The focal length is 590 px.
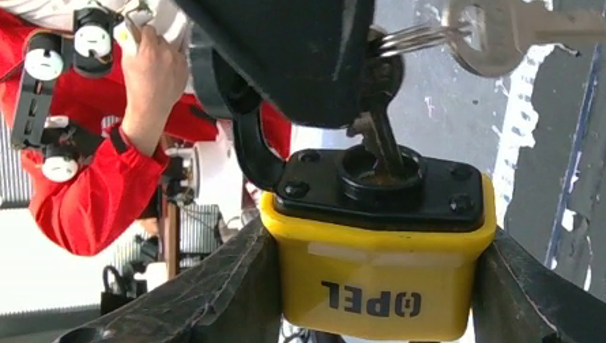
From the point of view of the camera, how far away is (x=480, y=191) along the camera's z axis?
119 millimetres

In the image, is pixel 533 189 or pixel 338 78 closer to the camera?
pixel 338 78

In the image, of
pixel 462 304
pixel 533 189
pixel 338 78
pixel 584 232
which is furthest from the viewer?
pixel 533 189

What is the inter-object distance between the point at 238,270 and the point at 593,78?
250 millimetres

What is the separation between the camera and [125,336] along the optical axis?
0.078 metres

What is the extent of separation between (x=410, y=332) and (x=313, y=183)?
41 mm

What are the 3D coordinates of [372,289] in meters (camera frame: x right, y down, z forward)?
(0.015, 0.025, 0.124)

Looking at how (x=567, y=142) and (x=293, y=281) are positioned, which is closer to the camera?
(x=293, y=281)

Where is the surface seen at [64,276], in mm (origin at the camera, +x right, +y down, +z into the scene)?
(-1279, 575, 3448)

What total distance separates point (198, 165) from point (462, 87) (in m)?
0.687

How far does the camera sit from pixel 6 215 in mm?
3312

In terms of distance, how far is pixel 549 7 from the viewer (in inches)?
12.31

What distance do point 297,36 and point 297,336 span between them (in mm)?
729

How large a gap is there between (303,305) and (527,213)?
0.810 ft

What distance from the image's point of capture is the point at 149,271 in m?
2.951

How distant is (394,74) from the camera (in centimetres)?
10.6

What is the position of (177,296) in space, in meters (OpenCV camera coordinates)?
(-0.019, 0.019, 0.096)

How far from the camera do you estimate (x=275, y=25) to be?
95 millimetres

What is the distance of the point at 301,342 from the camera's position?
2.541 ft

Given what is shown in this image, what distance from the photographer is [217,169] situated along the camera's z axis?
1.017 m

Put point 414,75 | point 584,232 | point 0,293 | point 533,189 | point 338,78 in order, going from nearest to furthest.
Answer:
point 338,78
point 584,232
point 533,189
point 414,75
point 0,293

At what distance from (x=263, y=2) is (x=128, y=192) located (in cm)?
87.7
